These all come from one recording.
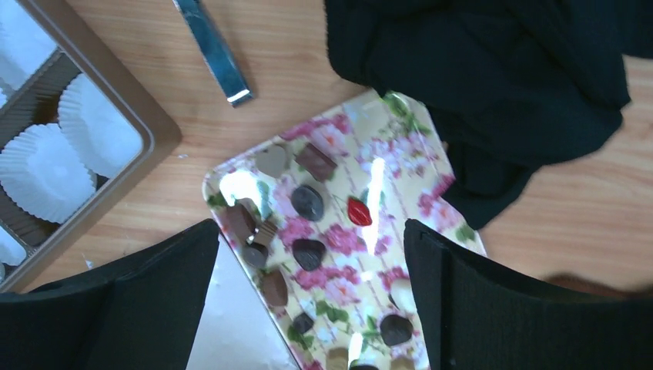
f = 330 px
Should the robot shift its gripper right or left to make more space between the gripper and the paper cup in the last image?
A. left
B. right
B
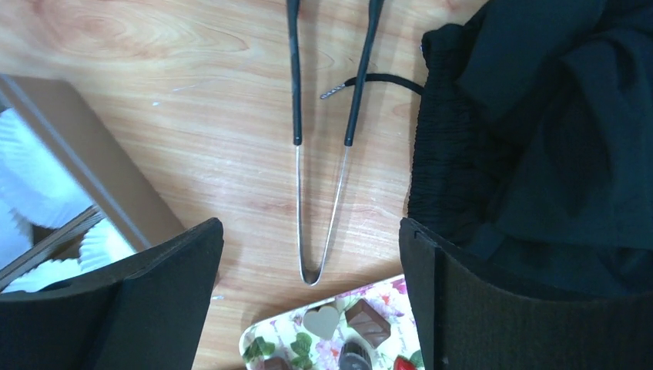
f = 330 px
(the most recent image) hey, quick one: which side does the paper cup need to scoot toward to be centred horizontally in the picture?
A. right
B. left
A
